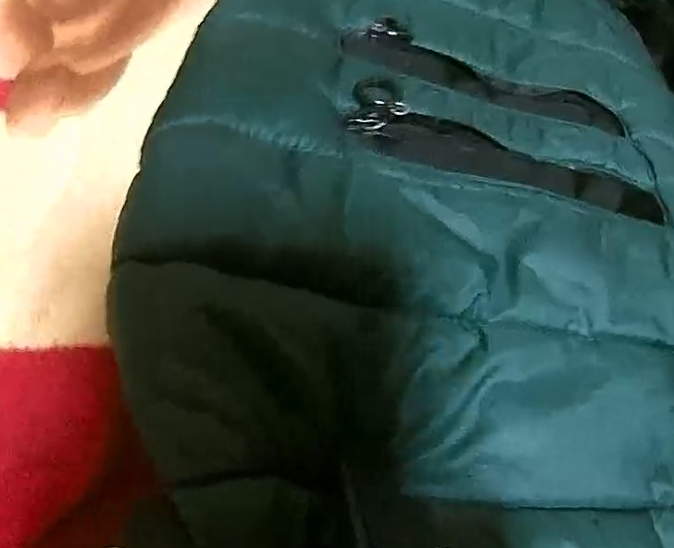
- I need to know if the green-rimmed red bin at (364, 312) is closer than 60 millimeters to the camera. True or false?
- I can't spot any green-rimmed red bin.
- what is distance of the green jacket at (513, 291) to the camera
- 135 millimeters
